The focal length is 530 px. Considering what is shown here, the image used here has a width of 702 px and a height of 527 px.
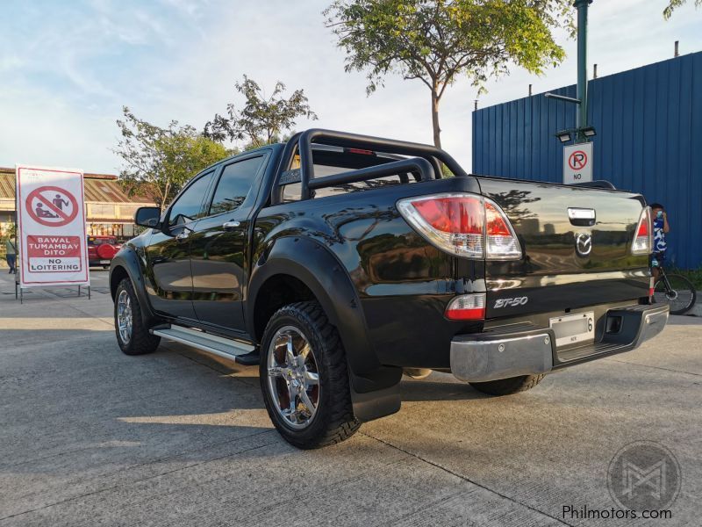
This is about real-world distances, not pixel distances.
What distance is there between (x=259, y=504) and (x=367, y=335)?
0.90 meters

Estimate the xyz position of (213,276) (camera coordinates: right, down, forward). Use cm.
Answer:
(-103, 10, 398)

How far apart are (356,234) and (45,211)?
35.6 ft

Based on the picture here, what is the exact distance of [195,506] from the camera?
2.32 meters

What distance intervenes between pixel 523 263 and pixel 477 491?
106 cm

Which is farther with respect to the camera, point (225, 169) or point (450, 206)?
point (225, 169)

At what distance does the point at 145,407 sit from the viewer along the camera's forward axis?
12.3 feet

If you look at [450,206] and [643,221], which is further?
[643,221]

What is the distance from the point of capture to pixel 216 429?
3.26m

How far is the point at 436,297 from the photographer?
2.35 m

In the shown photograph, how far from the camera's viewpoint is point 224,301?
3895 mm

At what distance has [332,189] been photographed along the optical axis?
12.4 ft

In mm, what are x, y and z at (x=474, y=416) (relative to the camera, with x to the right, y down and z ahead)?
(801, 995, 3451)

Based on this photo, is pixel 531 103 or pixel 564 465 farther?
pixel 531 103

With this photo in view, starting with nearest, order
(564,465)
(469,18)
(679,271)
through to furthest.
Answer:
1. (564,465)
2. (679,271)
3. (469,18)

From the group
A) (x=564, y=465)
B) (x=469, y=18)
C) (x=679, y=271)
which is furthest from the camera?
(x=469, y=18)

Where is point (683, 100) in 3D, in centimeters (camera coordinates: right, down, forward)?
(670, -328, 1070)

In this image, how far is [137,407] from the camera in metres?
3.73

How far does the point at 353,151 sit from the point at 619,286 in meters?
2.16

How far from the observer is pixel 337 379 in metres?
2.75

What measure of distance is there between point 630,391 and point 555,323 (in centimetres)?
177

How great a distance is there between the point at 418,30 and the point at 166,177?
1944 cm

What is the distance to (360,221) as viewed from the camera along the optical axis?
2.63 m
